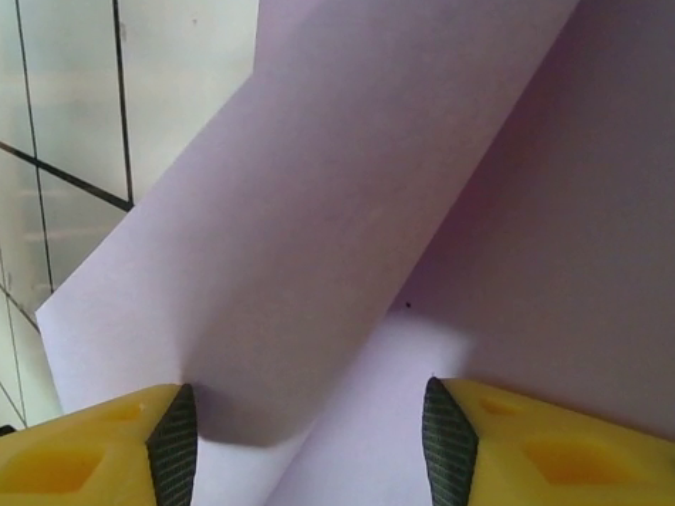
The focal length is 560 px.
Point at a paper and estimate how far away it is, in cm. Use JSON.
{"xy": [249, 276], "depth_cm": 9.9}
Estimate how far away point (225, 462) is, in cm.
10.7
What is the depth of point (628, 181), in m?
0.070
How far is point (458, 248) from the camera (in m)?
0.091
